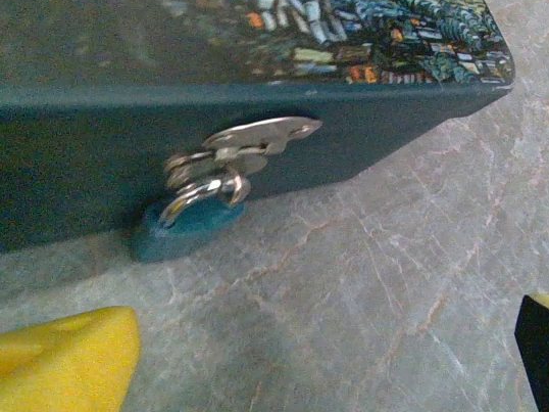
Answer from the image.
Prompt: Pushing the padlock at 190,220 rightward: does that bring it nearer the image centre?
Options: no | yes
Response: yes

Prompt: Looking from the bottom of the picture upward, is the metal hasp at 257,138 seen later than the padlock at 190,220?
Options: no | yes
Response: yes

